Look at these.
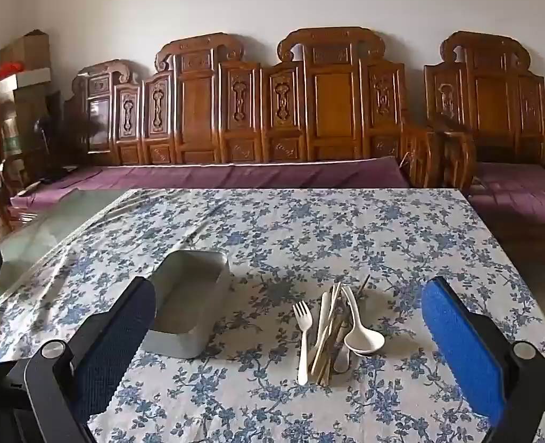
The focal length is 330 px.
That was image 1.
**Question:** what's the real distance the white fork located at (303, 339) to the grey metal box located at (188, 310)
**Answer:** 204 mm

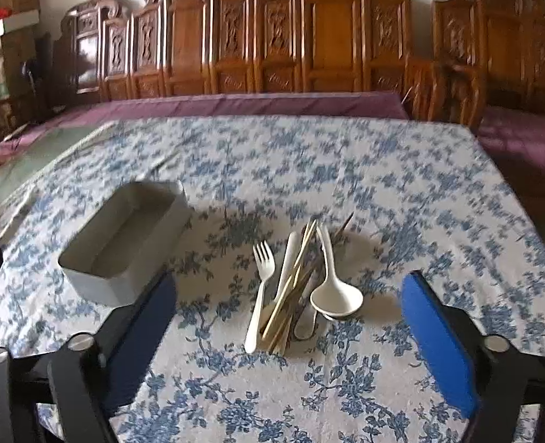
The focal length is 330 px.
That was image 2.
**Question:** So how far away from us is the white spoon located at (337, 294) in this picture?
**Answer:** 356 mm

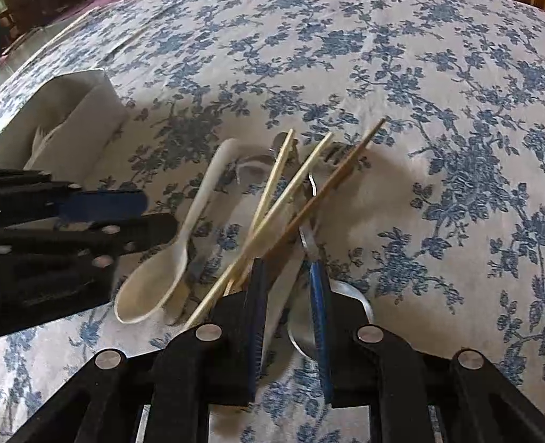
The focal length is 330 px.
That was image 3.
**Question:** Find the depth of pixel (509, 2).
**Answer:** 361 mm

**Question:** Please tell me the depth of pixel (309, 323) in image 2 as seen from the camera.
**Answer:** 337 mm

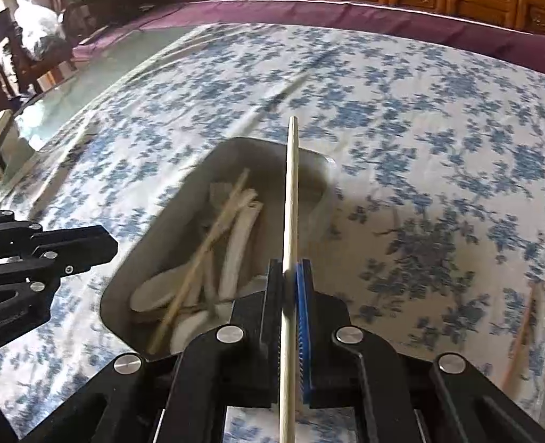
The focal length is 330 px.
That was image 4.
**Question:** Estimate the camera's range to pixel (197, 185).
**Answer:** 291 mm

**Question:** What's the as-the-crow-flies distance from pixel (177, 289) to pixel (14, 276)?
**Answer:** 152 mm

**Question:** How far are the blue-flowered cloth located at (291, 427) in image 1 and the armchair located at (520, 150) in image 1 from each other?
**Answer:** 1639 mm

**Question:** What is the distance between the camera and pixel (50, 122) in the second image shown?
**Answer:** 1461 mm

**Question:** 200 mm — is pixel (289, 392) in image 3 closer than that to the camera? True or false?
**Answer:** true

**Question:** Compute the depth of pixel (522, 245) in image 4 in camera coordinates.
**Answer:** 239 mm

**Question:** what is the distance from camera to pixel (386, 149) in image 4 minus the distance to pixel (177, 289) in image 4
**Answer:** 82 mm

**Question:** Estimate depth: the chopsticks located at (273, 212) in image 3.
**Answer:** 200 mm

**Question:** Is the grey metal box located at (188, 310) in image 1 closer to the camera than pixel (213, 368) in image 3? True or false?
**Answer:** false

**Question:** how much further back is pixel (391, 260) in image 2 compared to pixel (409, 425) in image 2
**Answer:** 167 mm

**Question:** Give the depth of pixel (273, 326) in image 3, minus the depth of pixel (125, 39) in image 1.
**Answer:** -1431 mm

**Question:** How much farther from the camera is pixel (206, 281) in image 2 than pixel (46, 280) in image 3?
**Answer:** 306 mm

